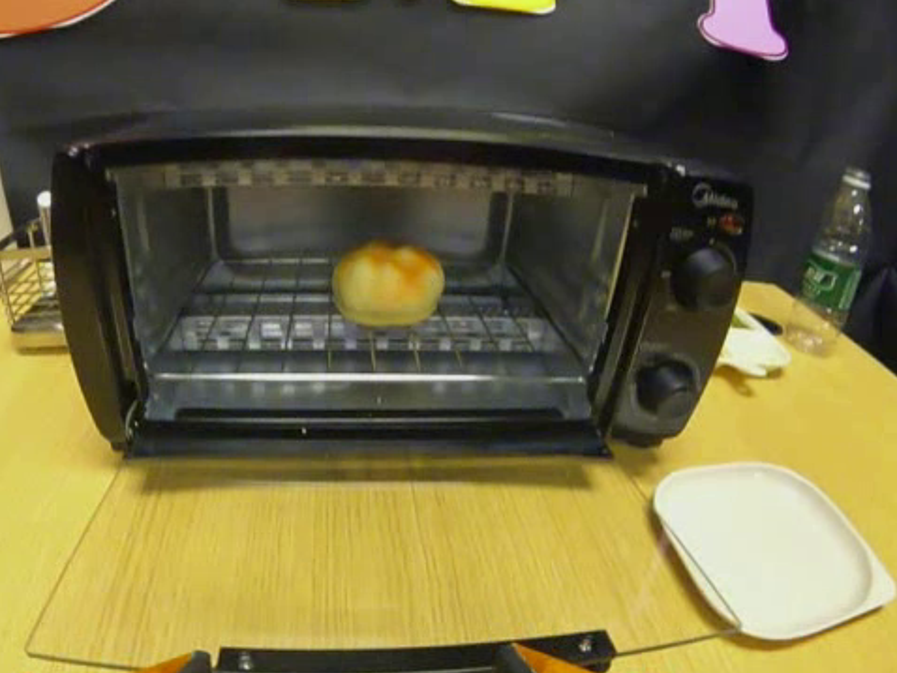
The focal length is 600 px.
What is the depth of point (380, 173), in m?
0.223
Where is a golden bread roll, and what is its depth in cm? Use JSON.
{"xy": [393, 278], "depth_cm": 33.2}
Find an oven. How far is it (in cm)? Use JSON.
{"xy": [567, 235], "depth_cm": 31.8}
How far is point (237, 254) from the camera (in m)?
0.453
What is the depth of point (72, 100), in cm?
54.5
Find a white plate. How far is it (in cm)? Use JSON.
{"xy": [775, 553], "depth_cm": 25.0}
